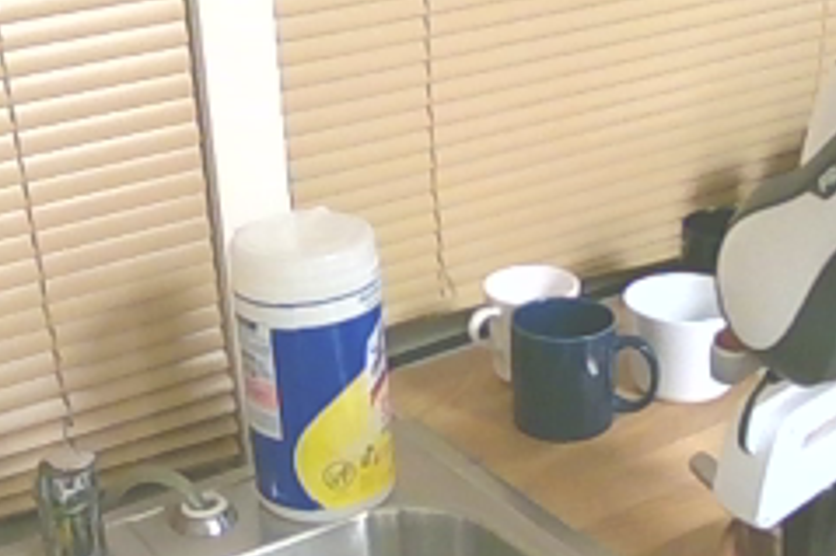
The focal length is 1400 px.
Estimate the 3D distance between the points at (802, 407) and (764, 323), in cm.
13.1
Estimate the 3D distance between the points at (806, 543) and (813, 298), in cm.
29.2
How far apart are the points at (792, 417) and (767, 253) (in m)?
0.148
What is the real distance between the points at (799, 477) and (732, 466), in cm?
4.1
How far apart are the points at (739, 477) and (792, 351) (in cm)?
15.1
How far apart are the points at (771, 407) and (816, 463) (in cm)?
5.8
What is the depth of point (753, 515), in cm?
77.3
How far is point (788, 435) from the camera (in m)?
0.757
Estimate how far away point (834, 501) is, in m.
0.843
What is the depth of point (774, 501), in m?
0.774
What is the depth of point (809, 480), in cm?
79.4
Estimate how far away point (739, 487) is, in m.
0.775
